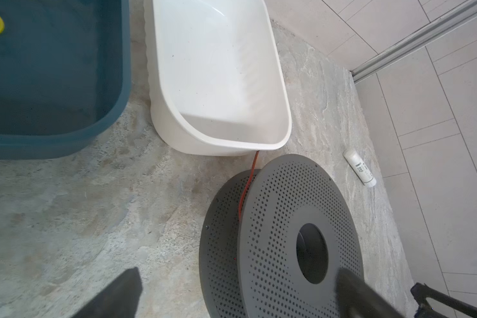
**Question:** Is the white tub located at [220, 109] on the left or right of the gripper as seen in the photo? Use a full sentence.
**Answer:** In this image, the white tub located at [220, 109] sits on the gripper's left.

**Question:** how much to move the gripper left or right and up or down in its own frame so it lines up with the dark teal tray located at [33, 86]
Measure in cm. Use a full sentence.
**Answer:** The in-plane displacement from the gripper axis to the dark teal tray located at [33, 86] amounts to 16cm left and 6cm up.

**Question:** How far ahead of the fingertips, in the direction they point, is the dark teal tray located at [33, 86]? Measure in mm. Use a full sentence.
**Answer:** Depth-wise, along the approach, the dark teal tray located at [33, 86] lies in front of the fingers by 114mm.

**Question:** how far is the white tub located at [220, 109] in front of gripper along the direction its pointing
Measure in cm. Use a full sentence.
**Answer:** The approach-axis offset between the TCP and the white tub located at [220, 109] is 22cm.

